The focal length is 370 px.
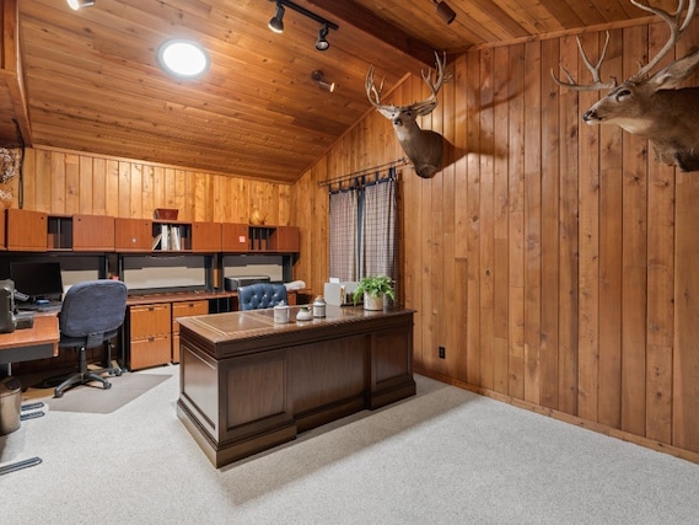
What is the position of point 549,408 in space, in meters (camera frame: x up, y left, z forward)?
(-1.19, -1.63, 3.11)

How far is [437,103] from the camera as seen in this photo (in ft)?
12.8

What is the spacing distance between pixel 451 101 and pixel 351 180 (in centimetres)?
156

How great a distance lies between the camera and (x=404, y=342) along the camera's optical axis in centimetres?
335

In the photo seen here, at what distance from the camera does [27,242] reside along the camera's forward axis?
11.4ft

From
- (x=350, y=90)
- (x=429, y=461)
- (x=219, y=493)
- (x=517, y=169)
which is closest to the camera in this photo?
(x=219, y=493)

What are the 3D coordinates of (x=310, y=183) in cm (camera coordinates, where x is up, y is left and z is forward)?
(117, 59, 556)

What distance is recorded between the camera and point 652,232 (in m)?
2.60

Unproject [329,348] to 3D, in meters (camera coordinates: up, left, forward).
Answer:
(-0.65, 0.15, 2.82)

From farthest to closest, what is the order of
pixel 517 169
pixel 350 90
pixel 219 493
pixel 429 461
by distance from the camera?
pixel 350 90, pixel 517 169, pixel 429 461, pixel 219 493

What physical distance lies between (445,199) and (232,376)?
265cm

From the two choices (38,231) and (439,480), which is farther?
(38,231)

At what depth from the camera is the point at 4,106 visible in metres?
2.85

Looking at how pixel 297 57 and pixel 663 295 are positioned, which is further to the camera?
pixel 297 57

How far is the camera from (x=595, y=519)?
1.90m

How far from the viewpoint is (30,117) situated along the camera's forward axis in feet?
11.4

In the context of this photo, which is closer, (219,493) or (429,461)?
(219,493)

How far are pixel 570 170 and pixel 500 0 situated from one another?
1.35 m

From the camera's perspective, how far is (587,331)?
9.54 feet

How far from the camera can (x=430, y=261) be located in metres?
3.96

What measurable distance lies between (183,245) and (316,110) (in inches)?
92.1

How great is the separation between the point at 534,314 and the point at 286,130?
347cm

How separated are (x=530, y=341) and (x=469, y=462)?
1309 millimetres
